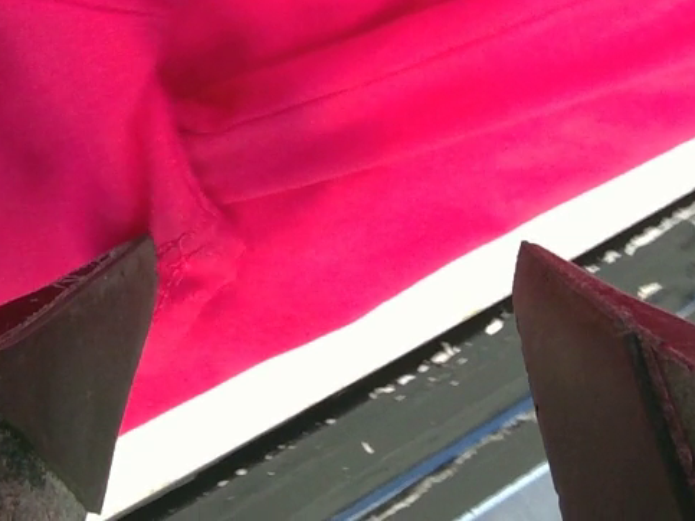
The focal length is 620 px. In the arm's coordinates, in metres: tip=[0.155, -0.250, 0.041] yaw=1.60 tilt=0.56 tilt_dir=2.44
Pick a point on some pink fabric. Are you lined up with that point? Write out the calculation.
Pink fabric: pixel (298, 46)
Spot straight below the gripper: (289, 195)
Error right in the image ≈ 0.003 m
Error up in the image ≈ 0.042 m
Image right, in the arm's axes = (cos(yaw), sin(yaw)) = (cos(1.60), sin(1.60)) = (-0.029, 1.000)
Image up, in the arm's axes = (-sin(yaw), cos(yaw)) = (-1.000, -0.029)
Move = error right · image right + error up · image up = 0.003 · (-0.029, 1.000) + 0.042 · (-1.000, -0.029) = (-0.042, 0.002) m
Target = tip + move = (0.155, -0.250) + (-0.042, 0.002) = (0.113, -0.248) m
Length of the move = √((-0.042)² + 0.002²) = 0.042 m
Lined up (within 0.02 m)? 0.042 ≥ 0.02, so no
